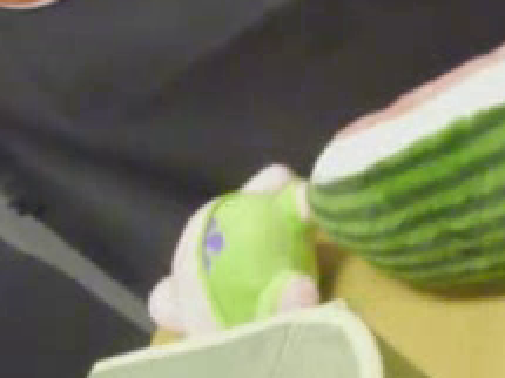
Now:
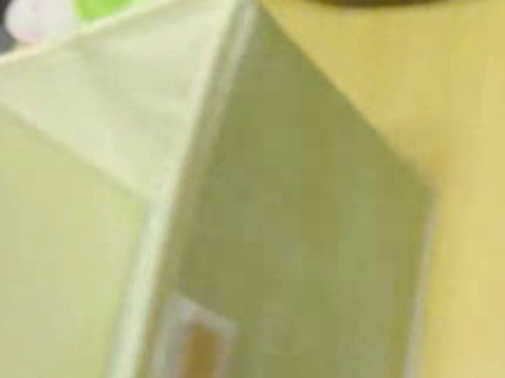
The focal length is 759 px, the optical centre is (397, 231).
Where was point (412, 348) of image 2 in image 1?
out of view
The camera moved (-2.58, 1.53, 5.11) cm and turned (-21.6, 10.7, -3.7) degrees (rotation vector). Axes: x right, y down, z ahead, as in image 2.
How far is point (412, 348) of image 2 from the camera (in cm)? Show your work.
Same point in image 1: out of view, so can't triangulate
Depth by eye ≈ 34.7 cm
